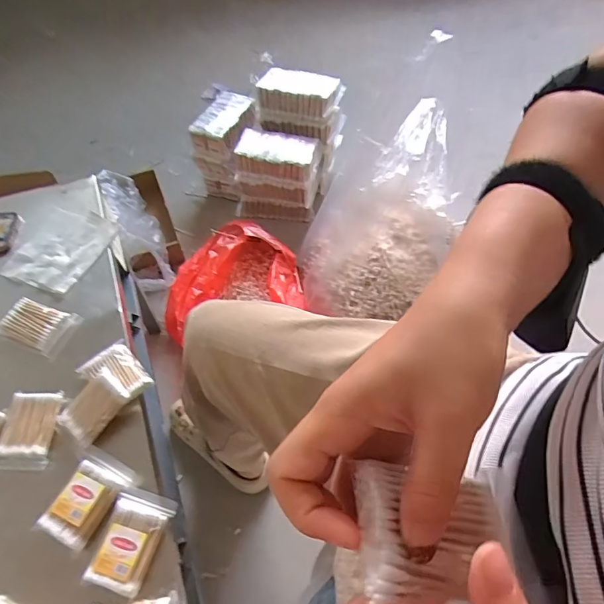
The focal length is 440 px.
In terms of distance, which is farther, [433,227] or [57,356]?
[433,227]

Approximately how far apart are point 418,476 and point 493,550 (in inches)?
1.37

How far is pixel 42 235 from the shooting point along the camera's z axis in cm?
68.1

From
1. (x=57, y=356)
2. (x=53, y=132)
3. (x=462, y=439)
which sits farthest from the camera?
(x=53, y=132)

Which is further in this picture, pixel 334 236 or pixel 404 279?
pixel 334 236

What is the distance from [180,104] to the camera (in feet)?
5.204

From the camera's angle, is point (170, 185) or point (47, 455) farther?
point (170, 185)

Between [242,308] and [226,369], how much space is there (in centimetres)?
7.7

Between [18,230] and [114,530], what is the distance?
0.489 metres

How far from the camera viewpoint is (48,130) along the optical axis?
166.5 centimetres

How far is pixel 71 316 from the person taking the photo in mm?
598

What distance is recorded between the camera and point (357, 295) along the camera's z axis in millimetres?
959

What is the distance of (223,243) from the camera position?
1120 mm

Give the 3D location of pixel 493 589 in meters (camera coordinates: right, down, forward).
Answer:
(0.067, 0.100, 0.155)

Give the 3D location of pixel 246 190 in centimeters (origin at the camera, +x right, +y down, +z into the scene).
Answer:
(-15.4, -31.1, 123.7)

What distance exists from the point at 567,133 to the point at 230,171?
3.489ft

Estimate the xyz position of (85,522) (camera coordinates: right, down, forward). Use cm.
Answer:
(-22.2, 22.6, 45.3)

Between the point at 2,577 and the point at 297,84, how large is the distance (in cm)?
112.0

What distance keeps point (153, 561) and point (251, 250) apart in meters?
0.858

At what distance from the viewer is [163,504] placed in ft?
1.541

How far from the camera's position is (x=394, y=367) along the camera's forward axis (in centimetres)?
18.9

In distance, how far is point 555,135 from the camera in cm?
25.0

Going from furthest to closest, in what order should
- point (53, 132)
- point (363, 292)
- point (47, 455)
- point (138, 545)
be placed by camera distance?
point (53, 132) → point (363, 292) → point (47, 455) → point (138, 545)
